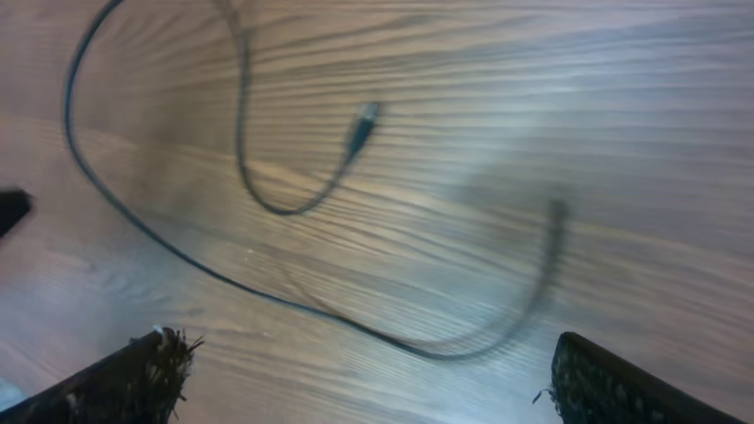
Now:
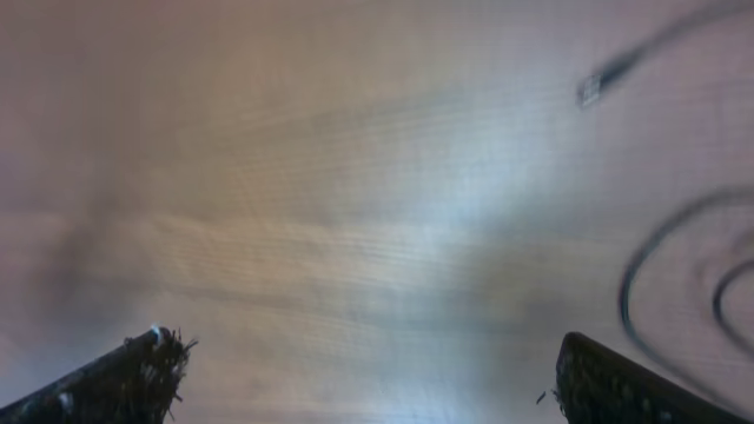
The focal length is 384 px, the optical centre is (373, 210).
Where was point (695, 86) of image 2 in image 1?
out of view
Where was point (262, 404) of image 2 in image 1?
[353, 394]
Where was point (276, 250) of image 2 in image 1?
[390, 224]
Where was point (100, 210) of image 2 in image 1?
[170, 141]
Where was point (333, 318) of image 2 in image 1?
[459, 321]
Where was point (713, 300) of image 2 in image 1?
out of view
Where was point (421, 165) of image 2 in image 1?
[632, 140]
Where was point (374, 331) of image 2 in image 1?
[512, 347]
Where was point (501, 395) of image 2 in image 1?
out of view
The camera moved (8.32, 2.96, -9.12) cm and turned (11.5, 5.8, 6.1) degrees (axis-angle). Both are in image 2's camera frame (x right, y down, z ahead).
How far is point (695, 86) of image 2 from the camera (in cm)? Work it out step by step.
Match in image 1: out of view, so can't triangulate
Depth ≈ 27.0 cm
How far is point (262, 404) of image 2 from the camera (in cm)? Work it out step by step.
Match in image 1: (353, 394)
Lens distortion: small
Without the rotation = (353, 394) rotated by (-11.5, -5.8, -6.1) degrees = (335, 506)
Disparity in y = 506 − 404 = 102 px
Pixels from centre = 506 − 210 = 296 px
Depth = (focal length × move down − pixels from centre × move ahead) / disparity = (384 × 2.96 − 296 × (-9.12)) / 102 = (1136.64 − (-2699.52)) / 102 = 3836.16 / 102 = 37.6 cm
